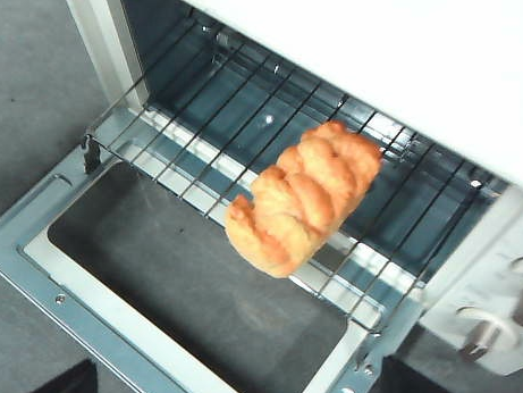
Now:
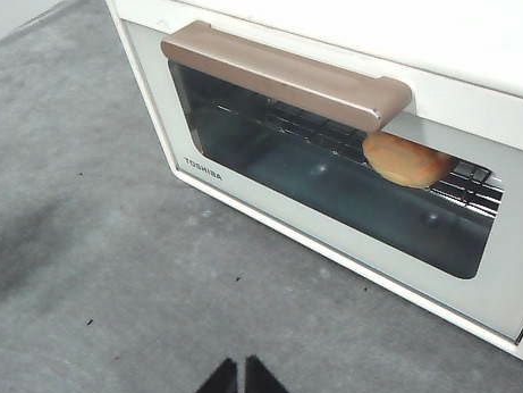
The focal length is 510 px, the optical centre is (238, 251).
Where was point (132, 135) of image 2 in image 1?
[67, 57]
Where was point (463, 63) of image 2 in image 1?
[406, 111]
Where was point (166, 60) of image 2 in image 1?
[111, 17]
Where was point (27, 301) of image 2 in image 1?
out of view
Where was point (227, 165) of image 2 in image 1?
[173, 119]
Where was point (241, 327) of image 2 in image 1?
[183, 281]
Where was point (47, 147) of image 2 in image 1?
out of view
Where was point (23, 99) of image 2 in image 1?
out of view
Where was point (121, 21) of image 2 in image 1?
out of view
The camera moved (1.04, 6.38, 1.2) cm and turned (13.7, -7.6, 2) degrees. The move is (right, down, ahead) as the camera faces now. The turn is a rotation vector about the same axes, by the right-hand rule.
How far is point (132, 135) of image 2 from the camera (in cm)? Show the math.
In image 1: (67, 57)
Lens distortion: small
With the camera's turn undone = (67, 57) rotated by (-13.7, 7.6, -2) degrees = (143, 196)
Disparity in y = 196 − 135 = 61 px
Pixels from centre = 196 − 251 = -55 px
Depth = (focal length × move down − pixels from centre × move ahead) / disparity = (510 × 6.38 − (-55) × 1.2) / 61 = (3253.8 − (-66)) / 61 = 3319.8 / 61 = 54.4 cm
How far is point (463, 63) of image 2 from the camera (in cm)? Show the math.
In image 1: (406, 111)
Lens distortion: small
With the camera's turn undone = (406, 111) rotated by (-13.7, 7.6, -2) degrees = (474, 226)
Disparity in y = 226 − 63 = 163 px
Pixels from centre = 226 − 251 = -25 px
Depth = (focal length × move down − pixels from centre × move ahead) / disparity = (510 × 6.38 − (-25) × 1.2) / 163 = (3253.8 − (-30)) / 163 = 3283.8 / 163 = 20.1 cm
